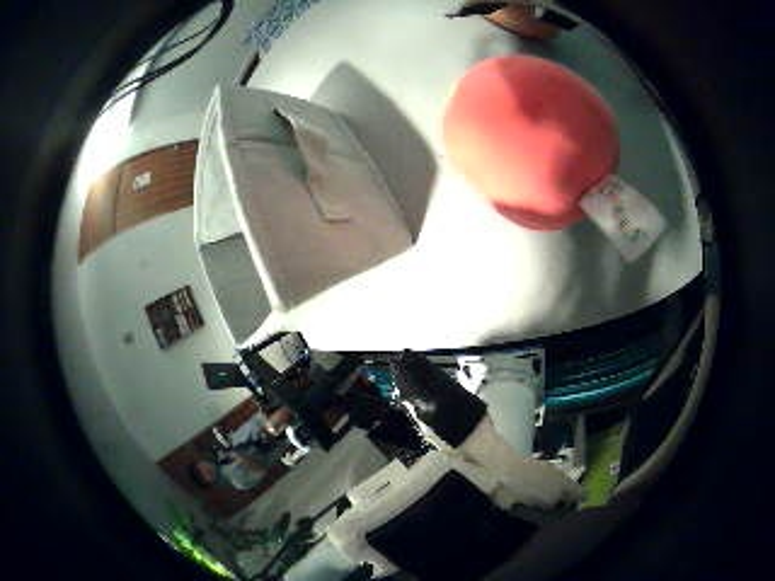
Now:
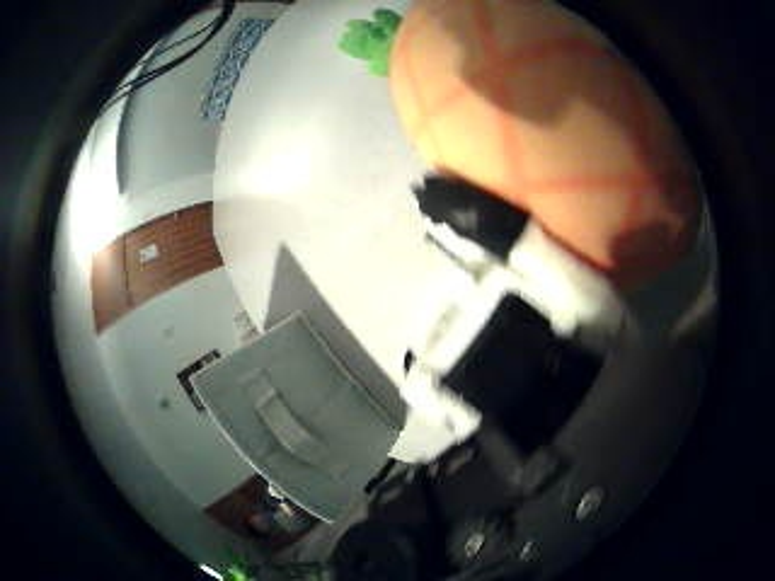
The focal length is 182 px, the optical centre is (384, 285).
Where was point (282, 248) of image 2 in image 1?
[340, 64]
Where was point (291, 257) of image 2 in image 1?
[349, 66]
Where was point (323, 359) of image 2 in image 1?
[347, 135]
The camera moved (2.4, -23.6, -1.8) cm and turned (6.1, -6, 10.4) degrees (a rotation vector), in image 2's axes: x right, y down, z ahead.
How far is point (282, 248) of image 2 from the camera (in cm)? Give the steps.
Match in image 1: (340, 64)
Lens distortion: too large to triangulate
Depth ~ 19.8 cm
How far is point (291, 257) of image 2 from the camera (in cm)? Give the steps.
Match in image 1: (349, 66)
Lens distortion: too large to triangulate
Depth ~ 19.3 cm
